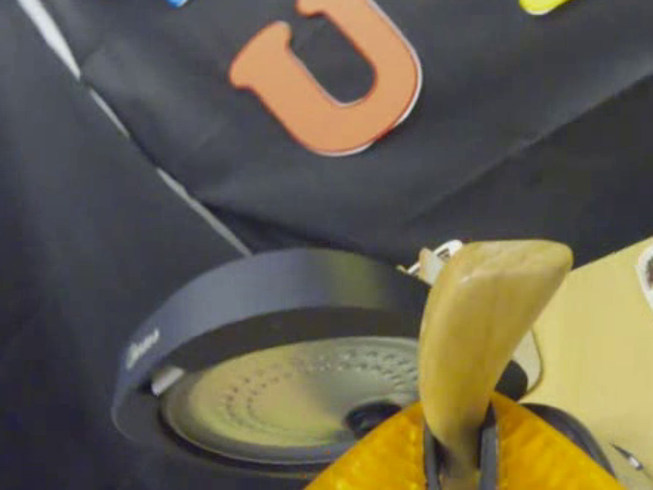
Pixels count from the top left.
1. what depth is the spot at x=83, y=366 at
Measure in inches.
38.6 inches.
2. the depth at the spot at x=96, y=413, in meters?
0.947 meters.
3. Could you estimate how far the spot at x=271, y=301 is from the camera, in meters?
0.179 meters.
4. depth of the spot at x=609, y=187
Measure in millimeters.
625 millimeters.
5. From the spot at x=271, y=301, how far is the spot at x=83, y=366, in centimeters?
102.5 centimeters.
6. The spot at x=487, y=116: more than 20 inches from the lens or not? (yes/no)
Yes.
